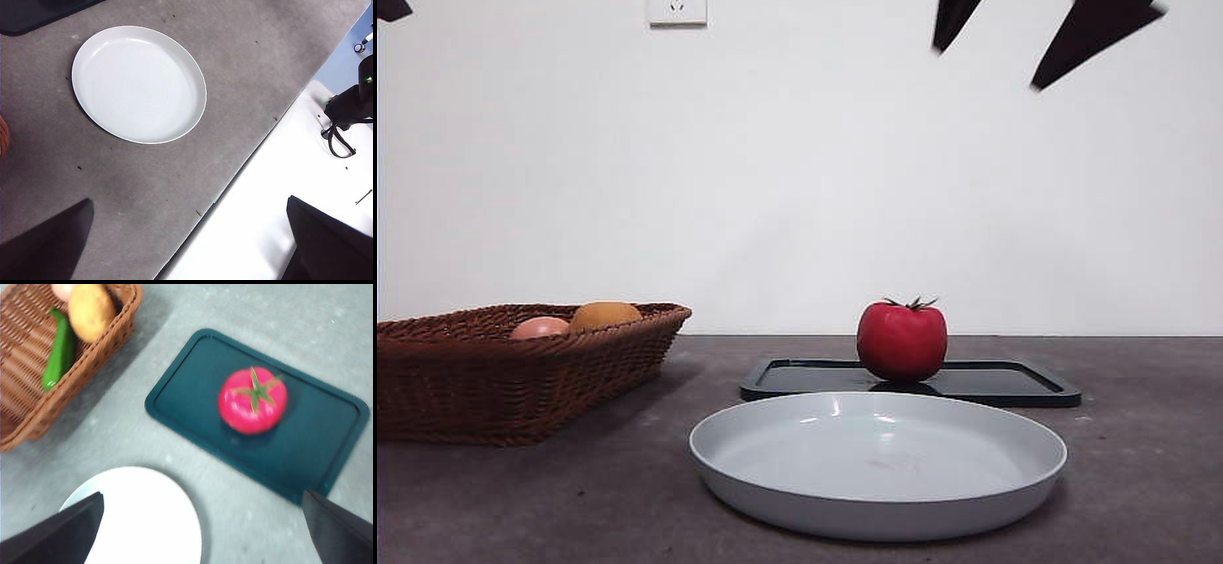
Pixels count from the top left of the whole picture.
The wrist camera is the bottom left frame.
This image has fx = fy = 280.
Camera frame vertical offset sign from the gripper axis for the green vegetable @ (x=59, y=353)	up
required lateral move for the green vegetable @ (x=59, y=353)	left
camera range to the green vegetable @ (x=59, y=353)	39.0 cm
